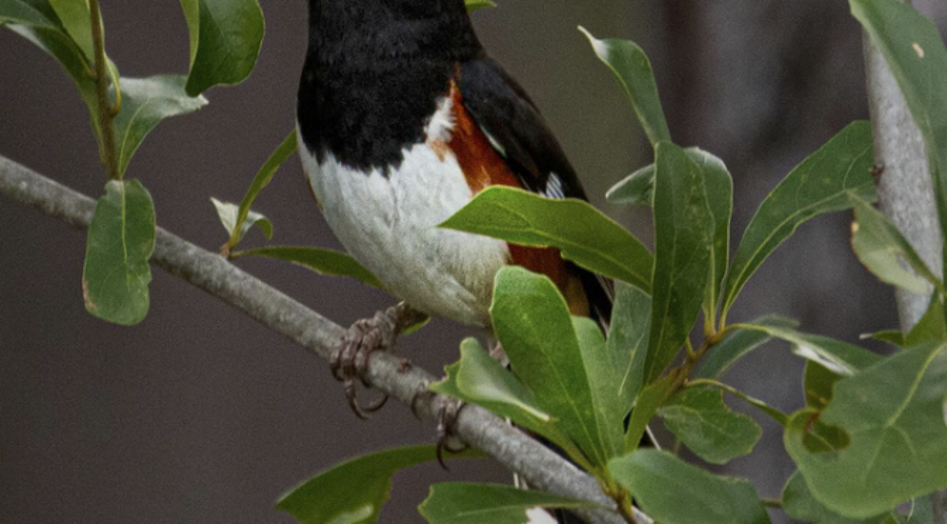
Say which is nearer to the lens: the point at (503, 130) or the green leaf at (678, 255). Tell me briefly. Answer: Going with the green leaf at (678, 255).
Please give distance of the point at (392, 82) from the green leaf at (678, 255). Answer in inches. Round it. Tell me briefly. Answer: They're about 8 in apart.
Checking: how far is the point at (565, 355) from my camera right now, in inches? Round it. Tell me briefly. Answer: 19 in from the camera.
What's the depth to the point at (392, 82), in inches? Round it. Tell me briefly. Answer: It's 26 in away.
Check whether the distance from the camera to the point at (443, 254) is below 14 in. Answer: Nope
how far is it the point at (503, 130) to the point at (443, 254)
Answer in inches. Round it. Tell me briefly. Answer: Roughly 2 in.
